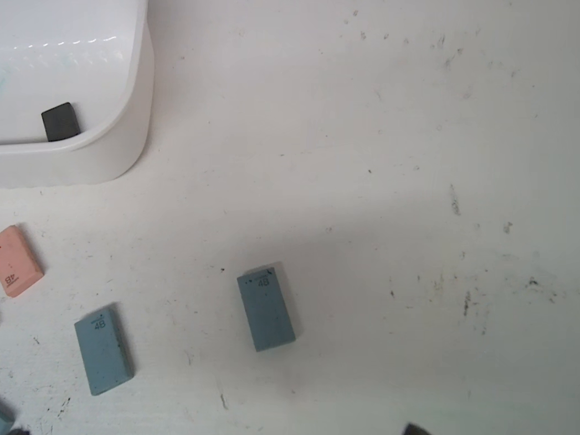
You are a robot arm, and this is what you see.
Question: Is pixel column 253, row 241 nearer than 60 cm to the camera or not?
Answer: Yes.

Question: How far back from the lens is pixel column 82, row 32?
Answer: Roughly 30.1 cm.

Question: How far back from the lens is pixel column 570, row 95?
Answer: Roughly 31.4 cm.

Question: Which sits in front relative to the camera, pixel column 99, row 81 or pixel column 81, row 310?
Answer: Pixel column 81, row 310.

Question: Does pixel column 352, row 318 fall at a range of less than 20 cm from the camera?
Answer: No.

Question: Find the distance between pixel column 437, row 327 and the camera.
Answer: Roughly 24.2 cm.

